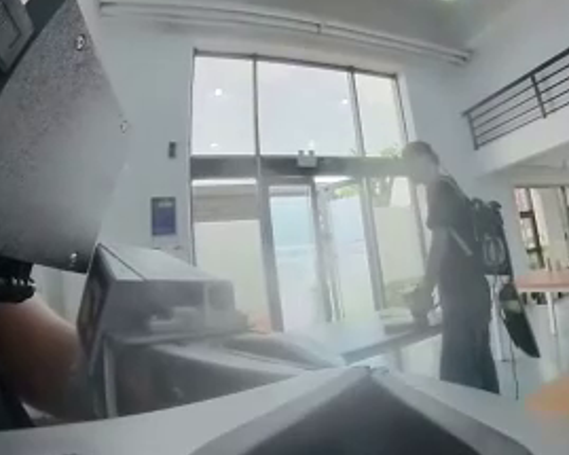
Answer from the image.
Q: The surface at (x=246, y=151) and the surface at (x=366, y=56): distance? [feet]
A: Approx. 11.8 feet
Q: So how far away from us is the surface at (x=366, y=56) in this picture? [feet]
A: Approx. 21.4 feet
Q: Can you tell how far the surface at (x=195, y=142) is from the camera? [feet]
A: Approx. 18.6 feet
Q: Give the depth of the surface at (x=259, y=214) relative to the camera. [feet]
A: Approx. 19.3 feet
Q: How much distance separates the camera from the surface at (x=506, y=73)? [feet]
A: Approx. 17.8 feet
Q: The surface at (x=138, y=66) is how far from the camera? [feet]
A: Approx. 17.5 feet
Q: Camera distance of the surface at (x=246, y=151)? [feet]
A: Approx. 19.4 feet
